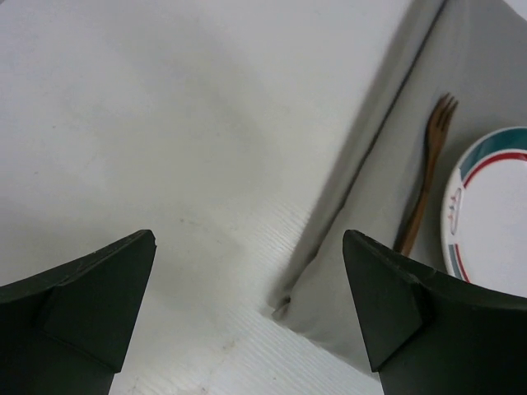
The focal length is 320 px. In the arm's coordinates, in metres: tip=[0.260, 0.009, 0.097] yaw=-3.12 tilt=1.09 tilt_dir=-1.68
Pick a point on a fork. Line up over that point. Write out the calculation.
Fork: pixel (441, 115)
Where the gripper would land: (228, 246)
Gap right in the image ≈ 0.180 m
Gap up in the image ≈ 0.111 m
Image right, in the arm's axes = (cos(yaw), sin(yaw)) = (cos(-3.12), sin(-3.12)) = (-1.000, -0.022)
Image up, in the arm's axes = (-sin(yaw), cos(yaw)) = (0.022, -1.000)
Move = gap right × image right + gap up × image up = 0.180 × (-1.000, -0.022) + 0.111 × (0.022, -1.000) = (-0.178, -0.115) m
Target = tip + move = (0.260, 0.009) + (-0.178, -0.115) = (0.082, -0.106) m
Length of the move = √((-0.178)² + (-0.115)²) = 0.212 m
Lined up already (within 0.02 m)? 0.212 ≥ 0.02, so no
